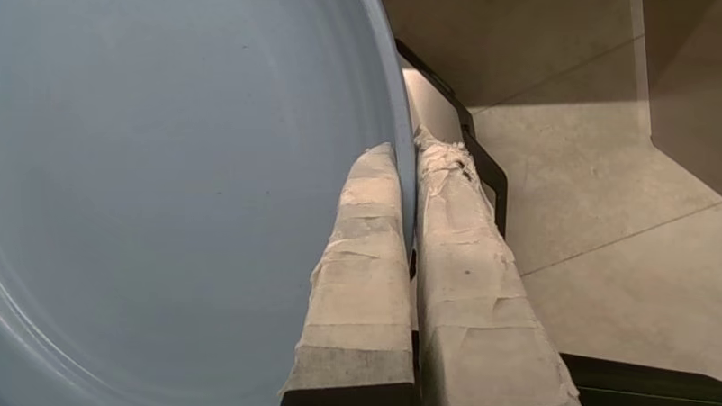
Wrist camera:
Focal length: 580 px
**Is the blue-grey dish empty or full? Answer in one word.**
Empty

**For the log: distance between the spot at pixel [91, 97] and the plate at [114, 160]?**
21 mm

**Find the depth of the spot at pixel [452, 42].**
1076 mm

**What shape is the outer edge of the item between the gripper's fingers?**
Its outer edge is curved, like part of a circle.

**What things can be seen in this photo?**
Blue-grey dish, taped gripper fingers, tiled floor, dark-edged object

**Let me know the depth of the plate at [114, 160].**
182 mm

